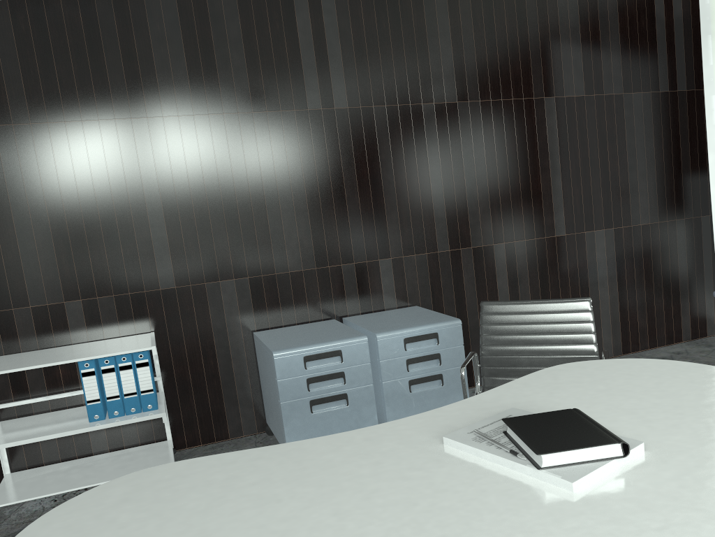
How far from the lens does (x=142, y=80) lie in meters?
3.14

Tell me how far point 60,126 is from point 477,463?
2732 millimetres

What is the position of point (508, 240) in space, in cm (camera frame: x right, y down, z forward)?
(95, -17, 389)

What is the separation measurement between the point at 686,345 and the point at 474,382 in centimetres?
164

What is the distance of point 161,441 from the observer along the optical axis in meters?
3.32

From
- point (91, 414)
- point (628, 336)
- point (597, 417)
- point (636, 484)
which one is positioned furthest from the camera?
point (628, 336)

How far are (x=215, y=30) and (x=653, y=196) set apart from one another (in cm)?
303

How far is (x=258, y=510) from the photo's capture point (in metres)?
1.05

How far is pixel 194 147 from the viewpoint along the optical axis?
324 cm

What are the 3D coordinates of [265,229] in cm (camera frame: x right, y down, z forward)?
(-50, -21, 338)

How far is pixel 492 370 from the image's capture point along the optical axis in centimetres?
268

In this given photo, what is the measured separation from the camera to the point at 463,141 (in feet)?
12.3

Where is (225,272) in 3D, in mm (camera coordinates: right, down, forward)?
(-712, 21, 3331)

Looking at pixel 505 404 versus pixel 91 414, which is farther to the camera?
pixel 91 414

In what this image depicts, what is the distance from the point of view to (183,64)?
3207 mm

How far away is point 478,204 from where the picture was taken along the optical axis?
12.5 ft

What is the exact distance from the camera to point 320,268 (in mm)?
3502

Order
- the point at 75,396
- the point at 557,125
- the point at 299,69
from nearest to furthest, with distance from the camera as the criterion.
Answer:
the point at 75,396 < the point at 299,69 < the point at 557,125

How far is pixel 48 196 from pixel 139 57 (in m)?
0.83

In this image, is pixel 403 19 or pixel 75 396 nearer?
pixel 75 396

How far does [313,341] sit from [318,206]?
844 mm

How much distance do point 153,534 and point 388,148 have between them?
286 centimetres

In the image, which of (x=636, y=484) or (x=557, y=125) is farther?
(x=557, y=125)
